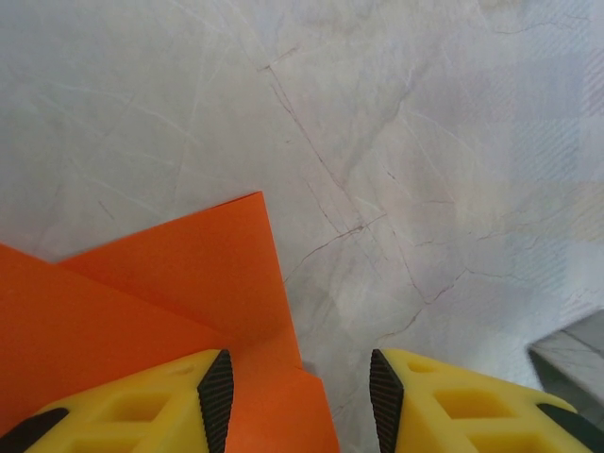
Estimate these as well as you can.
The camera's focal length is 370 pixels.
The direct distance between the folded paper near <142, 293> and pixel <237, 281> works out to 0.9 inches.
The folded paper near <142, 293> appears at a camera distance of 3.1 inches.
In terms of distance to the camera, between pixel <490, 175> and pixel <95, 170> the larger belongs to pixel <490, 175>.
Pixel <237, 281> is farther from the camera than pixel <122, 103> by 0.8 inches.
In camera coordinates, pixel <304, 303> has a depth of 4.4 inches.
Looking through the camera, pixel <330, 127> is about 4.3 inches away.
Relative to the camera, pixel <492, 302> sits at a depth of 8.0 inches.
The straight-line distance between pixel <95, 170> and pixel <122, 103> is 0.6 inches.
